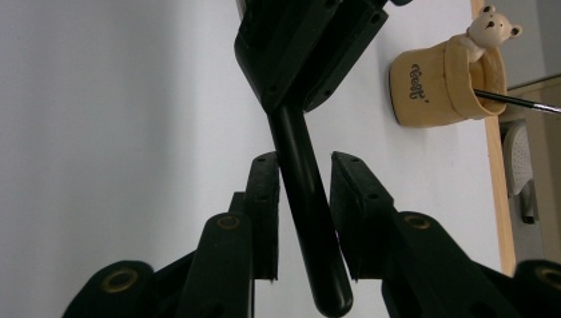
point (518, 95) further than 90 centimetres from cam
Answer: yes
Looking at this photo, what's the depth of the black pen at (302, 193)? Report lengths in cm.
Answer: 8.6 centimetres
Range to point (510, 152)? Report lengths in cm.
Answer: 157.1 centimetres
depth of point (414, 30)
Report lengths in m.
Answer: 0.336 metres
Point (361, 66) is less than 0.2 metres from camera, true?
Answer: no
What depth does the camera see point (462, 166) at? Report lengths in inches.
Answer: 14.0 inches
